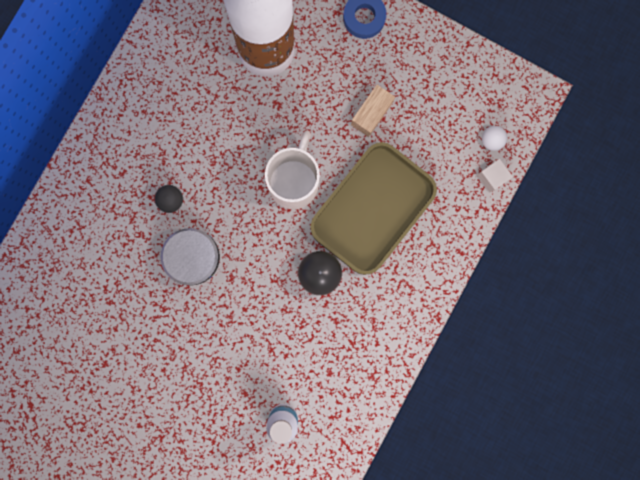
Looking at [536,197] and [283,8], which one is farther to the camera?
[536,197]

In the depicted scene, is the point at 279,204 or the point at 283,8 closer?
the point at 283,8

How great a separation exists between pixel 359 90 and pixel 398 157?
12.3cm

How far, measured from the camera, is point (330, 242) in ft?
3.775

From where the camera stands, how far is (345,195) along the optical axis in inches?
45.51

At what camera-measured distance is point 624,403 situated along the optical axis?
193.9 centimetres

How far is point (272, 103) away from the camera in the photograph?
116.7cm

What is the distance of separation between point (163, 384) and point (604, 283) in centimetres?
128.5

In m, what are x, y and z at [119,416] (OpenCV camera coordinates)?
(-0.302, 0.266, 1.130)

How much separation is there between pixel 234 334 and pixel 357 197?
28.1 centimetres

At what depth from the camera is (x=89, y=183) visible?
45.39 inches

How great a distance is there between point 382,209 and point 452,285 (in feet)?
0.520

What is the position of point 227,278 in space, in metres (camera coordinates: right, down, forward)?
(-0.141, 0.059, 1.147)

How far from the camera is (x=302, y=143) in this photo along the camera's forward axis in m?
1.078

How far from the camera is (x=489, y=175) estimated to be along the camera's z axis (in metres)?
1.131

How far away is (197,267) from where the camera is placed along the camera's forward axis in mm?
1112

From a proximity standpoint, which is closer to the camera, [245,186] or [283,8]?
[283,8]

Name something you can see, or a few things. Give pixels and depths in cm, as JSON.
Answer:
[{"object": "tray", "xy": [373, 208], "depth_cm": 115.5}, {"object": "ball", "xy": [494, 138], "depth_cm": 113.2}]
